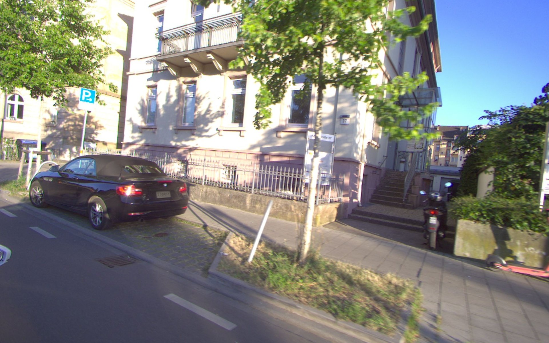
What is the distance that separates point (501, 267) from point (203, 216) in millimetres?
6295

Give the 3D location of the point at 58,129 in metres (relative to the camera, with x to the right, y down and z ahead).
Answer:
(-15.53, -3.44, 20.19)

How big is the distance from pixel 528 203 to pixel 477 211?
0.96 meters

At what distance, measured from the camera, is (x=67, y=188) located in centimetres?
614

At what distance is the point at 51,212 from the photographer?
6.69m

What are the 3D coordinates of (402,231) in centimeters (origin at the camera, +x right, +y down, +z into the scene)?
(342, 138, 764)

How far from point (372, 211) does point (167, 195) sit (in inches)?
250

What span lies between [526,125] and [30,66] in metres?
13.2

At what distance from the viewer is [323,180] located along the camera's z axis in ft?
27.6

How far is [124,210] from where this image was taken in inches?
205

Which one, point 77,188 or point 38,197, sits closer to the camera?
point 77,188

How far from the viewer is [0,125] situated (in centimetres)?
2110

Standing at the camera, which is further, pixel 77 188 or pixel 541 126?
pixel 541 126

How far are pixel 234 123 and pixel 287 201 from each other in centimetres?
607

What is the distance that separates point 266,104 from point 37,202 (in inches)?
261

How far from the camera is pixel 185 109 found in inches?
522

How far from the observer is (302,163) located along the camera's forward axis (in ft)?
31.6

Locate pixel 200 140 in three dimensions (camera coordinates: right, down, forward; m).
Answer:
(-3.27, -1.64, 12.35)

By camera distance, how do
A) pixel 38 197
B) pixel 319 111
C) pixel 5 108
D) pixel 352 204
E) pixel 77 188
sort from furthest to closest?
pixel 5 108 > pixel 352 204 > pixel 38 197 > pixel 77 188 > pixel 319 111

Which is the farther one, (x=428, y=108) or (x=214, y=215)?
(x=214, y=215)

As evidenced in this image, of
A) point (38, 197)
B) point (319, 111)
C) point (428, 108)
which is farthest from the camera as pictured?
point (38, 197)

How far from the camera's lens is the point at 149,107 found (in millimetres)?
14821

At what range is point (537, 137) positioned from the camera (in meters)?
6.32
